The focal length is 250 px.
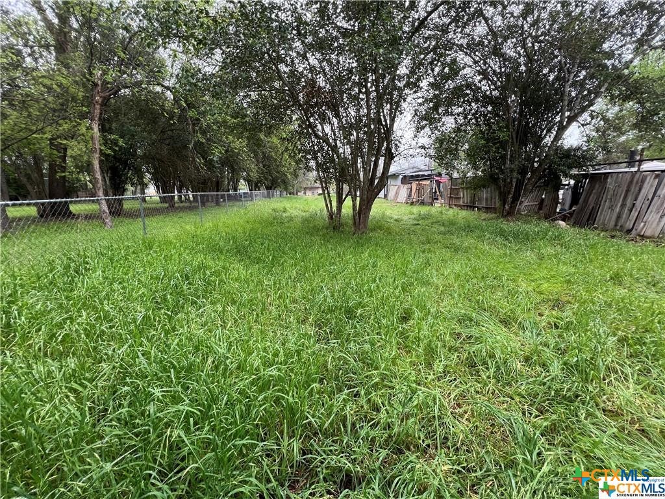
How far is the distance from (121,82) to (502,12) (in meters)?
10.4

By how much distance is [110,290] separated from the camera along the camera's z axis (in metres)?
2.54

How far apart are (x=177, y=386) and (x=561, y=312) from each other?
129 inches

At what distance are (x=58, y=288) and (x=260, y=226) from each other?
5147 millimetres

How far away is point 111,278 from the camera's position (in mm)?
2789

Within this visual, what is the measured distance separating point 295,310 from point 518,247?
14.9ft

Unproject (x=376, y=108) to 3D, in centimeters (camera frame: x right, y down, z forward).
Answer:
(92, -296, 536)

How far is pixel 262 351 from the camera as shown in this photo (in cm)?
180

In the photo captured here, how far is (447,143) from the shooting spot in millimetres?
6043

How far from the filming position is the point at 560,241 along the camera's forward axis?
521 cm

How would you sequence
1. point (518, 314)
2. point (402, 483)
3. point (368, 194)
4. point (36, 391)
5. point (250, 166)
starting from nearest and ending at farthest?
point (402, 483) → point (36, 391) → point (518, 314) → point (368, 194) → point (250, 166)

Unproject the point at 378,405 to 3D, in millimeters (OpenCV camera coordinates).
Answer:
(276, 925, 1515)

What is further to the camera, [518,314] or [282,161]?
[282,161]

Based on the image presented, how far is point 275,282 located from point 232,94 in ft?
13.1

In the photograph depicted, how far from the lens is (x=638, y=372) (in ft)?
5.60

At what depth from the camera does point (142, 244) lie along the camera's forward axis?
14.6 ft

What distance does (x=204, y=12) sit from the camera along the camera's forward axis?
4172 millimetres

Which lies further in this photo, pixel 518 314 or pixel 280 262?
pixel 280 262

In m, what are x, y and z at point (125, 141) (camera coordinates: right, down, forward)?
(-8.27, -4.32, 10.18)

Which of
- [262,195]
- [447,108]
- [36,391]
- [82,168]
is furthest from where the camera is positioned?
[262,195]

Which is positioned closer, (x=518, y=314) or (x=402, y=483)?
(x=402, y=483)

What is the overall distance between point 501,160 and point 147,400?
10.9 meters

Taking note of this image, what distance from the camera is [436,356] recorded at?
1.91m
